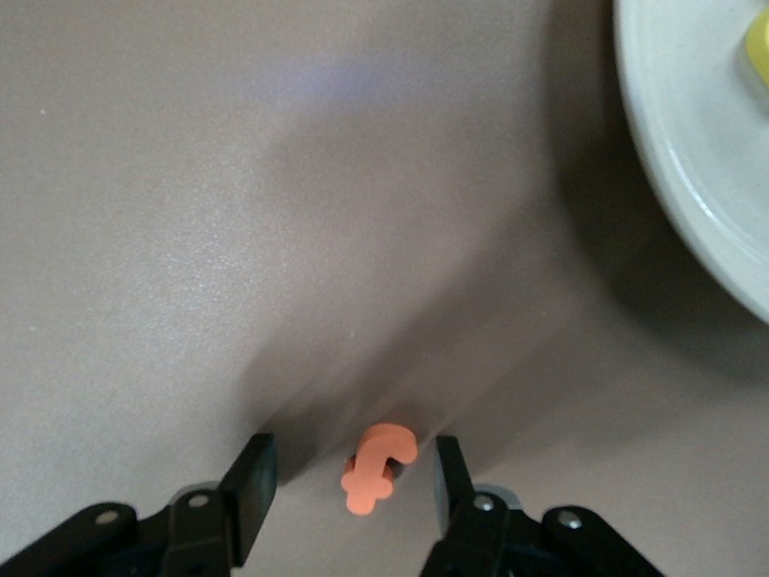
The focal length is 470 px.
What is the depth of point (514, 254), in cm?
14.0
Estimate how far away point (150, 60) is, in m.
0.130
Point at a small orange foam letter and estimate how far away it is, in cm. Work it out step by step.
Location: (367, 480)
Edge pixels: (347, 507), (402, 427)
Size in pixels = √((402 - 347)² + (507 - 427)²) = 97 px
Real size ≈ 3.2 cm
Depth = focal length × real size / size in pixels = 470 × 3.2 / 97 = 15.5 cm
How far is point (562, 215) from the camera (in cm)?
13.8
